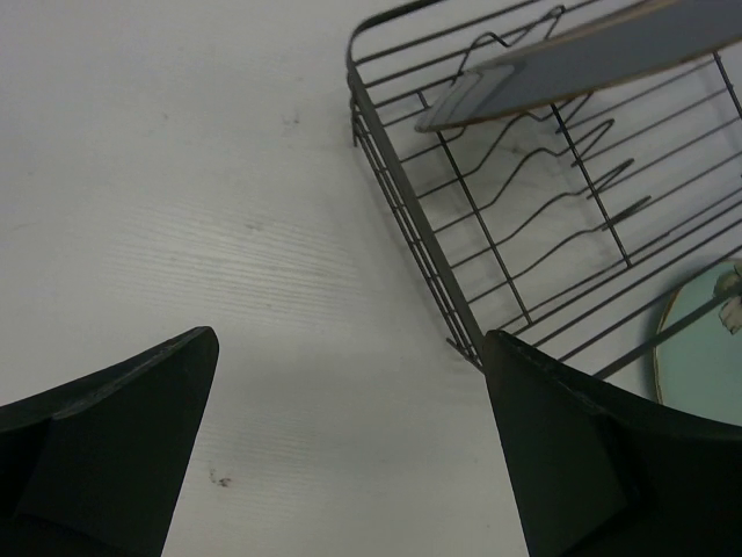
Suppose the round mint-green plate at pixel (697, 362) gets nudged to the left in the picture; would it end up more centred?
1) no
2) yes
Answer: 2
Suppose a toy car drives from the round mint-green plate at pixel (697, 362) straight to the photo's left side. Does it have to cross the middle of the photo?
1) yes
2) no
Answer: 1
